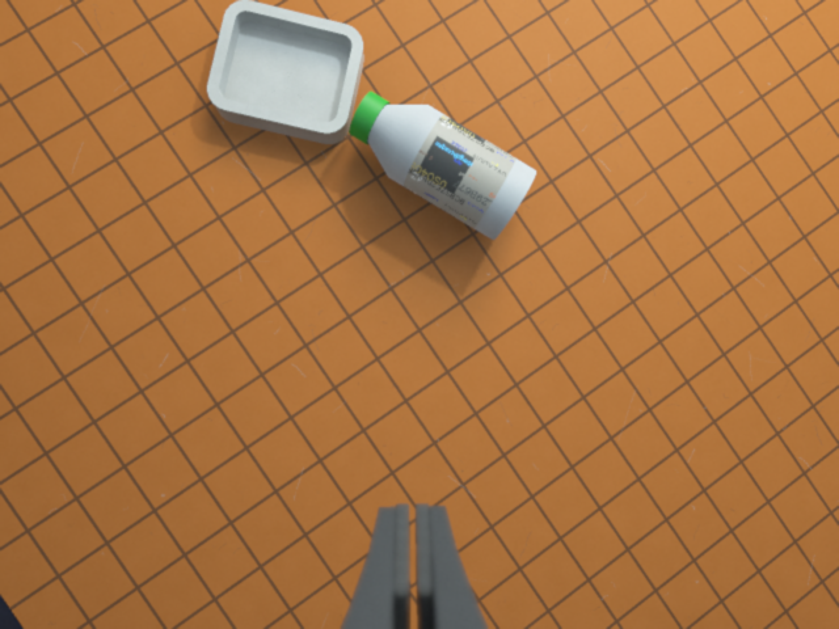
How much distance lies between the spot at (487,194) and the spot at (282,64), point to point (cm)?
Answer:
16.7 centimeters
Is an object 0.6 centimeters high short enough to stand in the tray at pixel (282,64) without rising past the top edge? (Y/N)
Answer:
Y
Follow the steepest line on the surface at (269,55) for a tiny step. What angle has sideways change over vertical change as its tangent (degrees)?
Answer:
90 deg
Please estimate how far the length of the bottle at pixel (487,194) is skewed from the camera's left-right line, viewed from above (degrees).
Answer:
30 deg
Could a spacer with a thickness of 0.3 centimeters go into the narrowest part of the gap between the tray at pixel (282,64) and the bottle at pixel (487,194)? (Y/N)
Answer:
Y
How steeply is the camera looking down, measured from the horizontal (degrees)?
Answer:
84 deg
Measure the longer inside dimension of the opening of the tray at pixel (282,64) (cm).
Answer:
7.7 centimeters
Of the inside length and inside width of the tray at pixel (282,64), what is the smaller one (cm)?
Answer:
6.1 centimeters
